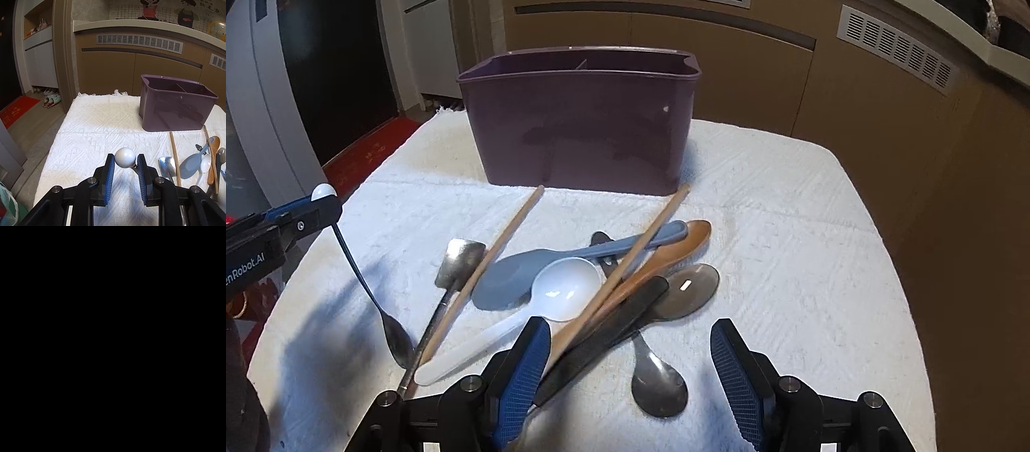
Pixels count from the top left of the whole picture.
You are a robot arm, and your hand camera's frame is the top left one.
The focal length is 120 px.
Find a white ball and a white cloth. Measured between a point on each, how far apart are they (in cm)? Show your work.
White ball: pixel (125, 157), depth: about 11.3 cm
White cloth: pixel (92, 128), depth: about 26.9 cm
Difference across the image: about 8.2 cm
Depth difference = 26.9 - 11.3 = 15.6 cm
Total distance = sqrt(difference across the image^2 + depth difference^2) = sqrt(8.2^2 + 15.6^2) = 17.6 cm
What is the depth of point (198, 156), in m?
0.200
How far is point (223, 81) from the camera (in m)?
0.560
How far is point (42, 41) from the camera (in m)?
0.916
